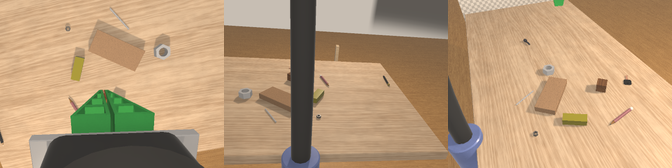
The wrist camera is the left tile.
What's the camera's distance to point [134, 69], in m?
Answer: About 0.47 metres from the camera.
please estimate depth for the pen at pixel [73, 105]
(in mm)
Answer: Maybe 494 millimetres.
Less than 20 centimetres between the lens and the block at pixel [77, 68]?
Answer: no
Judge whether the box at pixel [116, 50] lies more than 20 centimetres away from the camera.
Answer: yes
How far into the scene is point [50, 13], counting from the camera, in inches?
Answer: About 16 inches from the camera.
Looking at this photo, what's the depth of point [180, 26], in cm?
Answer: That's 47 centimetres.
